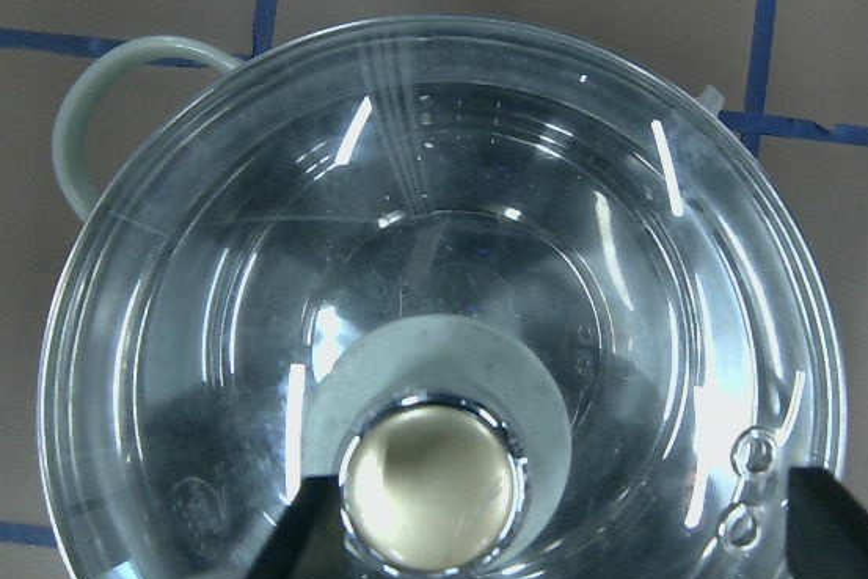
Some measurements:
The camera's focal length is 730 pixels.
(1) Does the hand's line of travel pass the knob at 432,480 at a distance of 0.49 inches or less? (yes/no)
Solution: No.
